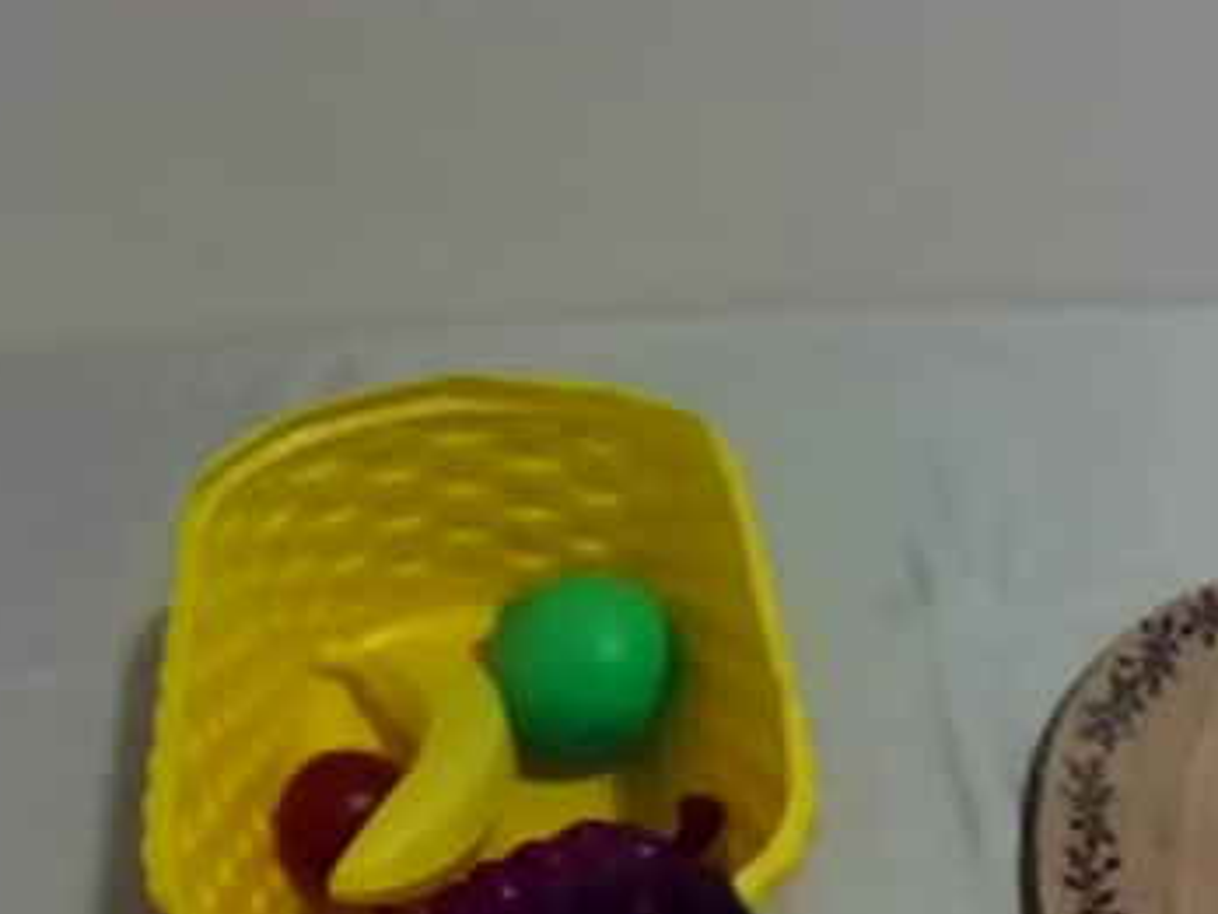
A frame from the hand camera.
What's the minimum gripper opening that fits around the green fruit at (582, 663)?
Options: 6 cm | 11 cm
6 cm
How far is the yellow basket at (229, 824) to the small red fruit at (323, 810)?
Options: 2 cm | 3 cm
3 cm
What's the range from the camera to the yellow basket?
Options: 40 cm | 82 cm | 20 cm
40 cm
